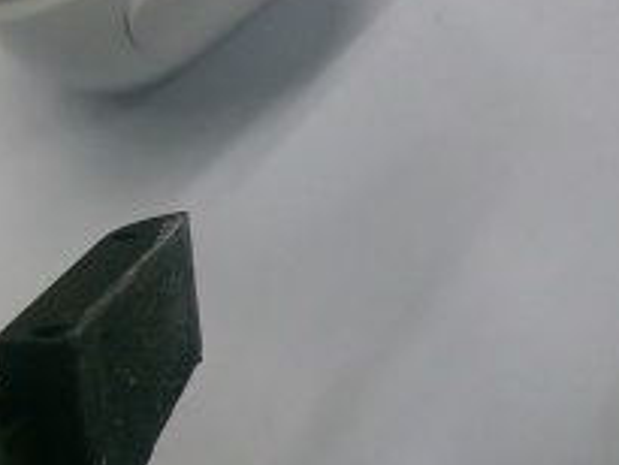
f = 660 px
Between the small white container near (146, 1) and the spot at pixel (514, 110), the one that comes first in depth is the small white container near (146, 1).
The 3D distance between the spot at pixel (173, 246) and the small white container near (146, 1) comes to 4 inches.
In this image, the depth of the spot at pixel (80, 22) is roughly 7 inches.
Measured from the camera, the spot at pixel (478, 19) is 9 inches away.
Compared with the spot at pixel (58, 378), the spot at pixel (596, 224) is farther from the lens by 5 inches.
